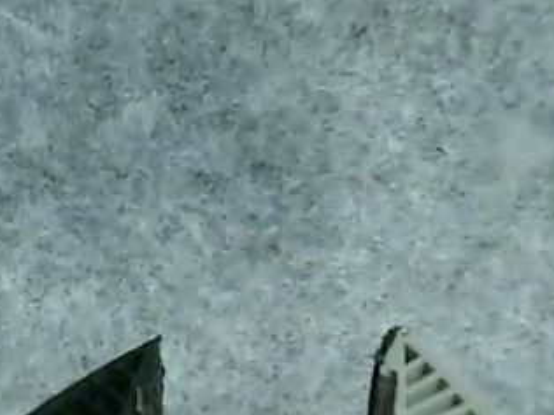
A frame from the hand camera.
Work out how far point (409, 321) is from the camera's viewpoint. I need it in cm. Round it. About 15 cm.
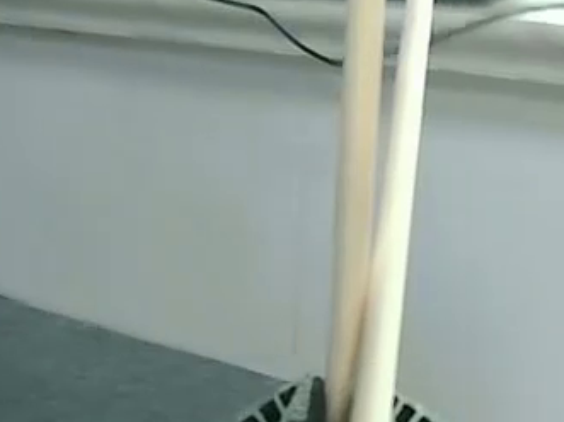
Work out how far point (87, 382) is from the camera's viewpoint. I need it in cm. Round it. About 65 cm.
